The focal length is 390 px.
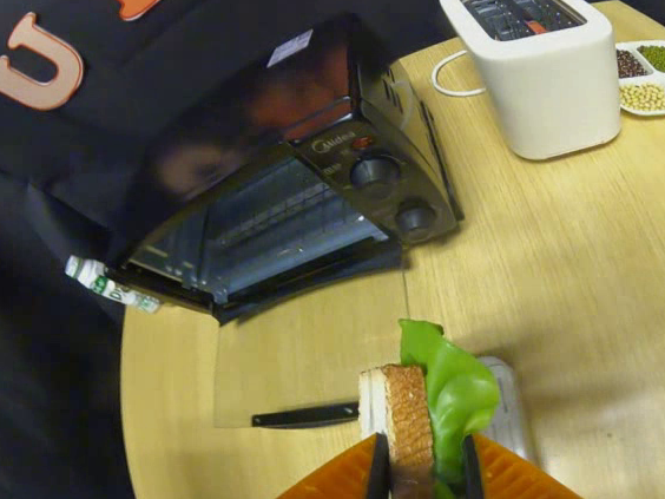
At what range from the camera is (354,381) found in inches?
14.01

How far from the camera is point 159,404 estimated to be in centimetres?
54.4

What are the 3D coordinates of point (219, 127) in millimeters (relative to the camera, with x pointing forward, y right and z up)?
(332, -108, 128)

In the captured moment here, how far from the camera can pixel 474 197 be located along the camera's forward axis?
1.223 ft

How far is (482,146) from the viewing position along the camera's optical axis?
0.398 meters

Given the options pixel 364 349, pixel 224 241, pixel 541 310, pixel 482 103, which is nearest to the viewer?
pixel 541 310

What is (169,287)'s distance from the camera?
423 millimetres

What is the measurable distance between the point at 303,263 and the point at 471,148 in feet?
0.781

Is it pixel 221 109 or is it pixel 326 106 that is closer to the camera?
pixel 326 106

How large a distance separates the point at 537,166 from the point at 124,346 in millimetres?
805

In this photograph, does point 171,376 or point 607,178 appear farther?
point 171,376

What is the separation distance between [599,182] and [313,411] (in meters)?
0.364

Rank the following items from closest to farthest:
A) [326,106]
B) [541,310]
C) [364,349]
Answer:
[326,106], [541,310], [364,349]

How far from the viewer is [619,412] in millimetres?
202

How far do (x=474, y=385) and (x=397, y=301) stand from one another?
248 mm

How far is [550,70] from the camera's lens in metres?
0.226

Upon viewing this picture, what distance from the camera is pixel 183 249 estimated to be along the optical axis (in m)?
0.454

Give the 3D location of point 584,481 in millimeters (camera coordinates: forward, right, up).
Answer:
(191, 177, -200)

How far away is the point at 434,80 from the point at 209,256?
16.42 inches

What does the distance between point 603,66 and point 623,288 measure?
21.1 cm

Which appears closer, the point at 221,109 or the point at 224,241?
the point at 221,109

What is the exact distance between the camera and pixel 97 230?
1005mm

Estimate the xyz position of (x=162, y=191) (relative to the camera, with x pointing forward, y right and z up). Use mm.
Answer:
(347, -167, 66)
